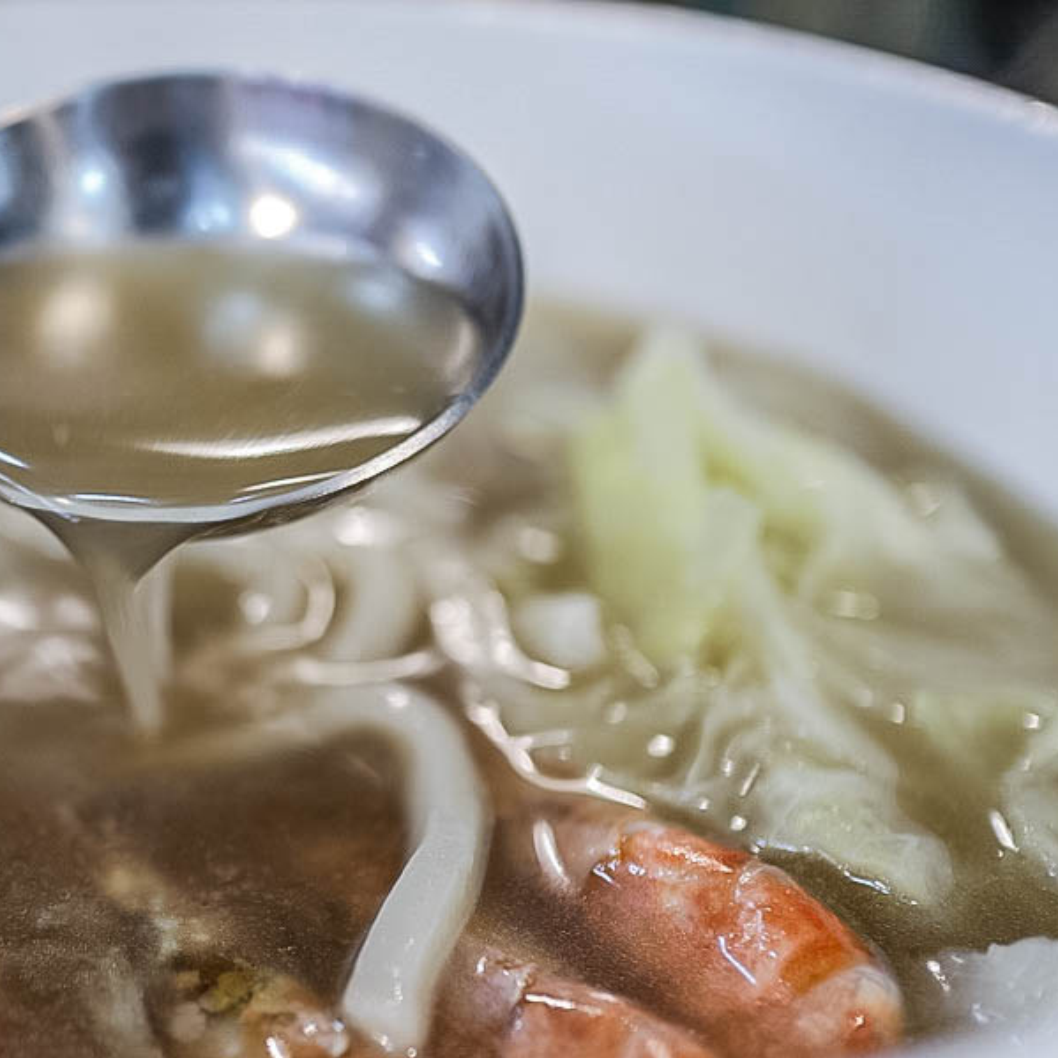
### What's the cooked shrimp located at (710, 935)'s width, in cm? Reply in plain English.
The estimated width of the cooked shrimp located at (710, 935) is 1.5 centimeters.

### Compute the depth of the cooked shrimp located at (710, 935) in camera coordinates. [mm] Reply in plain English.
The z-distance from the camera to the cooked shrimp located at (710, 935) is 218 millimeters.

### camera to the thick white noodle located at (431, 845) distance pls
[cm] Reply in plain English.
From where the picture was taken, the thick white noodle located at (431, 845) is about 22.9 centimeters away.

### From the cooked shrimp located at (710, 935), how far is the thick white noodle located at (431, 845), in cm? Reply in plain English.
The vector from the cooked shrimp located at (710, 935) to the thick white noodle located at (431, 845) has a length of 2.7 centimeters.

